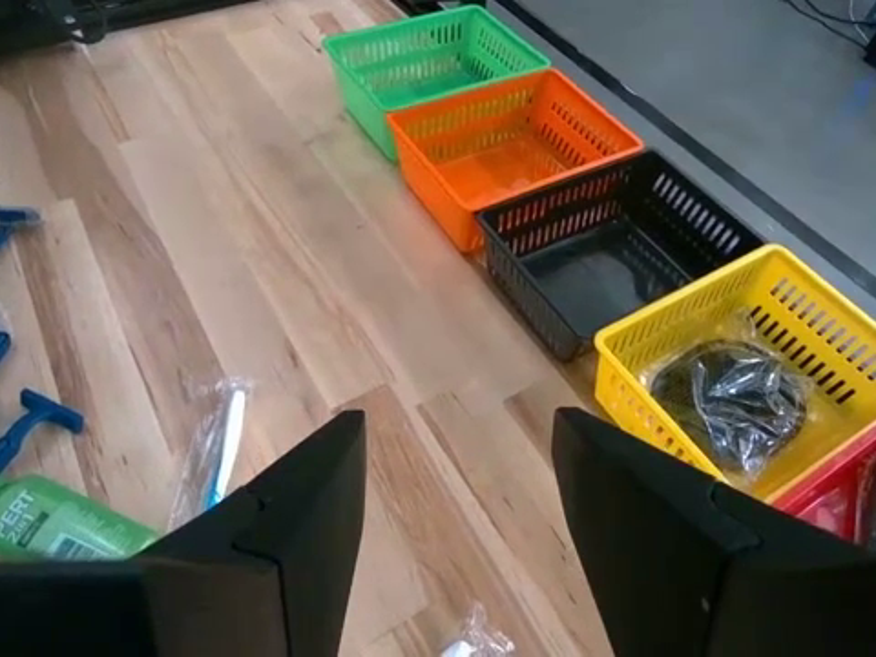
measured depth of the yellow bin at (829, 344) (centimetres)	34.8
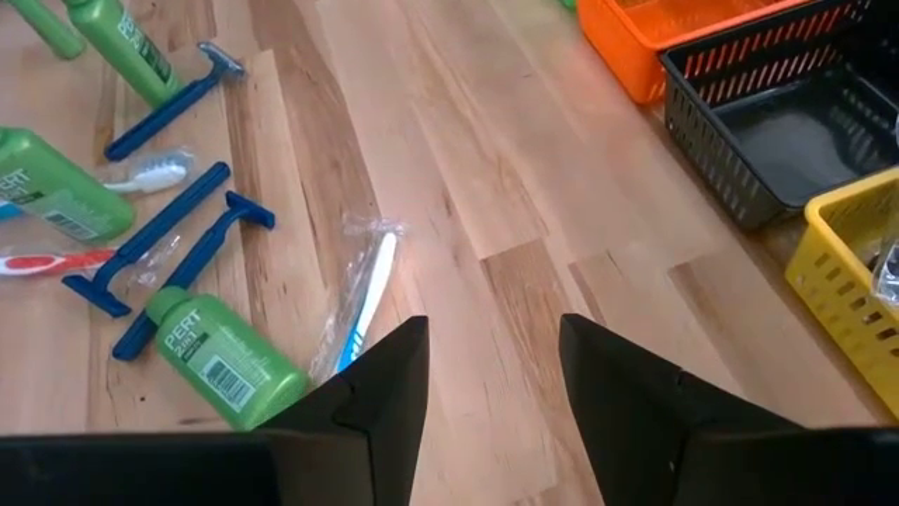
measured depth of the orange bin at (632, 27) (centimetres)	25.5
